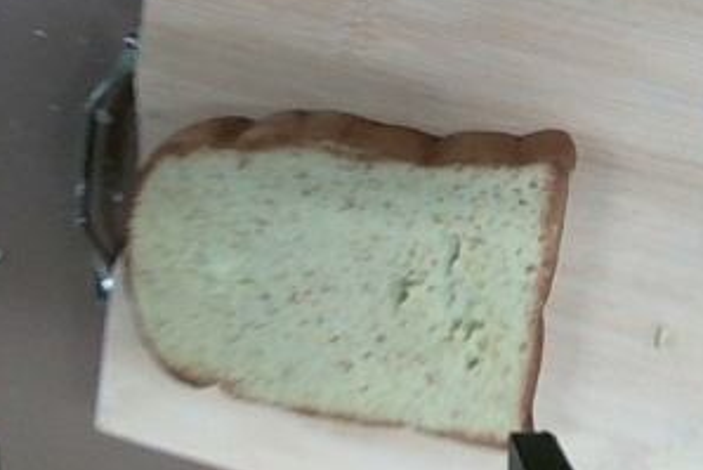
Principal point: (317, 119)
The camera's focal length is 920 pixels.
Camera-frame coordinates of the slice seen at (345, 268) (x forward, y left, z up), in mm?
(297, -9, -48)
